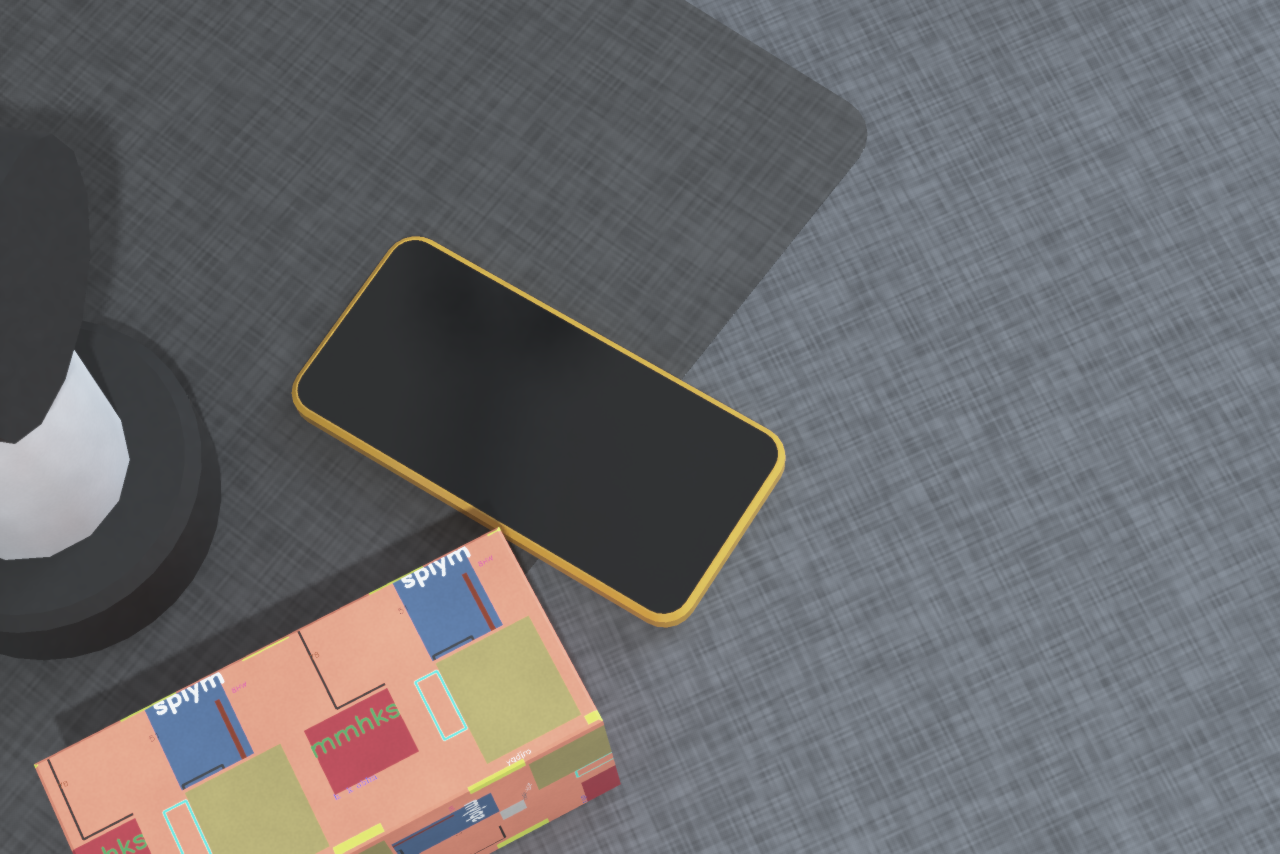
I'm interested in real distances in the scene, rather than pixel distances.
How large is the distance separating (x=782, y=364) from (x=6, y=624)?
0.241 metres

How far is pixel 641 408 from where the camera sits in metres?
0.774

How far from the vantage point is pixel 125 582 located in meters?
0.737

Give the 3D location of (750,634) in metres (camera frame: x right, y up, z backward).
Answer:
(0.032, -0.061, -0.755)

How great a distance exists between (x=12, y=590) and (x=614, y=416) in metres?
0.182

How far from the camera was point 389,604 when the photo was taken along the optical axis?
69.2 cm

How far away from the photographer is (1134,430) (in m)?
0.771

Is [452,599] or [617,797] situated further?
[617,797]

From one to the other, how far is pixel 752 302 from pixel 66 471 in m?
0.216

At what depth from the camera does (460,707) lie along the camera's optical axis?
68.0 centimetres

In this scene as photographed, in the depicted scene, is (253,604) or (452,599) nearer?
(452,599)

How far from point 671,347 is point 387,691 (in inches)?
6.37

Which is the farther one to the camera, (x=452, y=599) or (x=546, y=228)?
(x=546, y=228)

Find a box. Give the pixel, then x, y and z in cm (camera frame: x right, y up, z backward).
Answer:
(356, 733), at (-7.4, -8.0, -67.9)

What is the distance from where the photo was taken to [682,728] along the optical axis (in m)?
0.745

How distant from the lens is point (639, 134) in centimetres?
81.8

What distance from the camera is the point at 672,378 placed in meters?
0.778

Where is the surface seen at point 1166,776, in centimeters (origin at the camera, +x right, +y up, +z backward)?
(14.9, -9.9, -73.1)
